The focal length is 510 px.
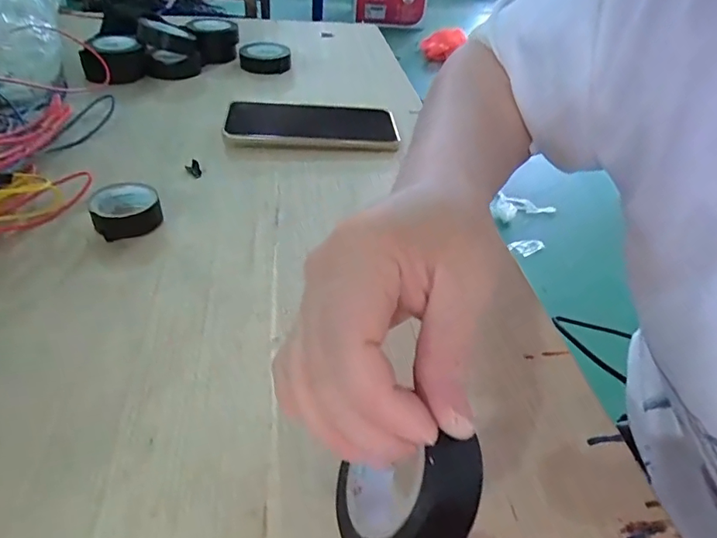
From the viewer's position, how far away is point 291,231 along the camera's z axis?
1.196ft

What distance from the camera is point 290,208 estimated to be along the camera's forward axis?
38.8 cm

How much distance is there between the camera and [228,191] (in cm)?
40.3

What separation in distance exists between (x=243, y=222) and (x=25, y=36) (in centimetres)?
28.4

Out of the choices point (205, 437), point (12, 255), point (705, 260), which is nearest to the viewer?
point (705, 260)

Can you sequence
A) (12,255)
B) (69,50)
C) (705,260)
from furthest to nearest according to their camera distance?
(69,50), (12,255), (705,260)

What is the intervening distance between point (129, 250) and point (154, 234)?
0.020 metres

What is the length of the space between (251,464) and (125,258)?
0.176 metres

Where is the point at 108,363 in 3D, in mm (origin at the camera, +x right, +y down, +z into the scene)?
(-130, 49, 262)

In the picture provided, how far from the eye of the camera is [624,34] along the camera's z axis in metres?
0.222

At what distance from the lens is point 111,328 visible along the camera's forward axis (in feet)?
0.923

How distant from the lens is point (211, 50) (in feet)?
1.996

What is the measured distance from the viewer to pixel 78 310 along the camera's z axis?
0.946 ft

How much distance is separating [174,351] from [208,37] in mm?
471

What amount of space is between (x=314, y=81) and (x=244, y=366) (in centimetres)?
47.1

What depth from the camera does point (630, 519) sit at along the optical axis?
8.62 inches

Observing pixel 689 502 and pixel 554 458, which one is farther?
pixel 689 502

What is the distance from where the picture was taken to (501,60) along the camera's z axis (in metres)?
0.303

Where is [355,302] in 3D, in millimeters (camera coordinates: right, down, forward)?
(-1, 11, 160)

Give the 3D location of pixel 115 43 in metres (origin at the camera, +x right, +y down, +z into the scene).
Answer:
(-0.260, -0.242, 0.542)

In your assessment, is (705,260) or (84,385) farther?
(84,385)

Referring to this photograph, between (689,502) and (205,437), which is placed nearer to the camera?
(205,437)

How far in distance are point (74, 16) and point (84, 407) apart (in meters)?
0.657
